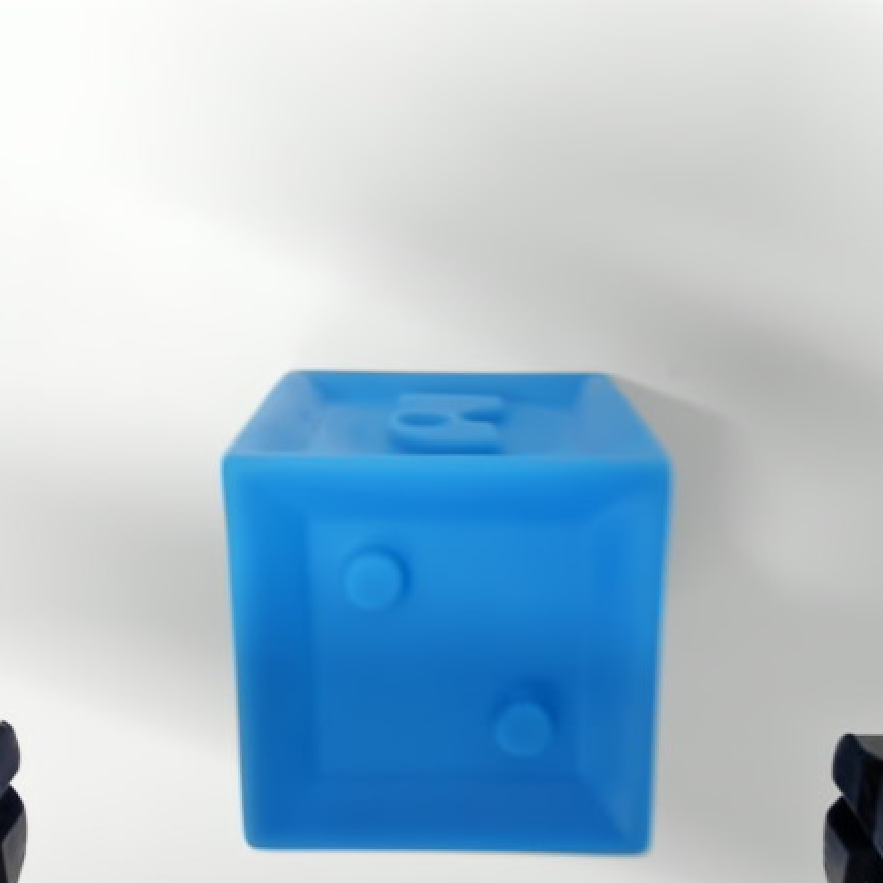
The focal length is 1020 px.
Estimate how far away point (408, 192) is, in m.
0.157
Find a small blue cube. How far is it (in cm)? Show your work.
Position in the image: (446, 535)
Endpoints: (234, 608), (660, 614)
Span in pixels = √((660 - 234)² + (614 - 608)²) = 426 px
True span ≈ 4.9 cm
Depth = focal length · true span / span in pixels = 1020 · 4.9 / 426 = 11.7 cm
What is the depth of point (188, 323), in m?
0.163
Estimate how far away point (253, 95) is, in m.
0.153
